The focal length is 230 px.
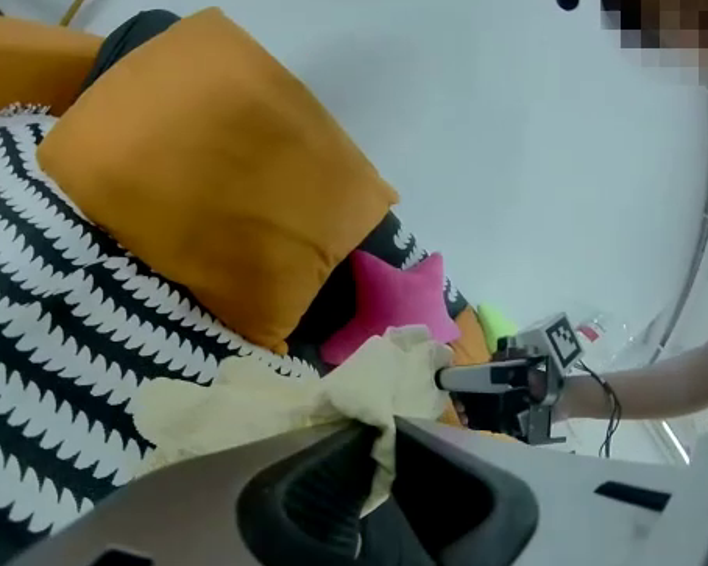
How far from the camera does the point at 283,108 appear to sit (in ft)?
0.992

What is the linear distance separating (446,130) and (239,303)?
571 mm

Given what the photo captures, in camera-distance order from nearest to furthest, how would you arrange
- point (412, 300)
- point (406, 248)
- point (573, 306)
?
point (412, 300) < point (406, 248) < point (573, 306)

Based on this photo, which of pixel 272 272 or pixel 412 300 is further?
pixel 412 300

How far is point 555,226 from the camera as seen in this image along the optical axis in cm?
65.1

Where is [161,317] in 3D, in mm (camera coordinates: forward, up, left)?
(248, -38, 239)

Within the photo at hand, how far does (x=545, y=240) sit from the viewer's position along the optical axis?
677mm

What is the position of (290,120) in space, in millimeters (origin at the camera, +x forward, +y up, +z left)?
(308, 237, 95)

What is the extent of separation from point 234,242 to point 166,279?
114mm

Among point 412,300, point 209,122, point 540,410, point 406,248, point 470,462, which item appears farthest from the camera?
point 406,248

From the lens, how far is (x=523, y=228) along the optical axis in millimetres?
646

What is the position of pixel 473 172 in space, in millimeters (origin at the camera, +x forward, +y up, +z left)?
(545, 299, -307)

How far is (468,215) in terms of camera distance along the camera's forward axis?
2.000 ft

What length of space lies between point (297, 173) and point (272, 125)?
7.8 cm

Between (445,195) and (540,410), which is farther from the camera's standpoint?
(445,195)

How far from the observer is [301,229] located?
0.328 m

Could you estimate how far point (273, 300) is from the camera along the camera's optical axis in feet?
1.073

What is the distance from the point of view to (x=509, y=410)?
0.220 metres

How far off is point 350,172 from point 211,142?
0.672 ft

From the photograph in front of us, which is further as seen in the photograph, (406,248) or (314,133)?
(406,248)

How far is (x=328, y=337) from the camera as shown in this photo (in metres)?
0.490

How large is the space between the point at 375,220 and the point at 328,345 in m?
0.268

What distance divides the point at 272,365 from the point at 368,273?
26.7 cm
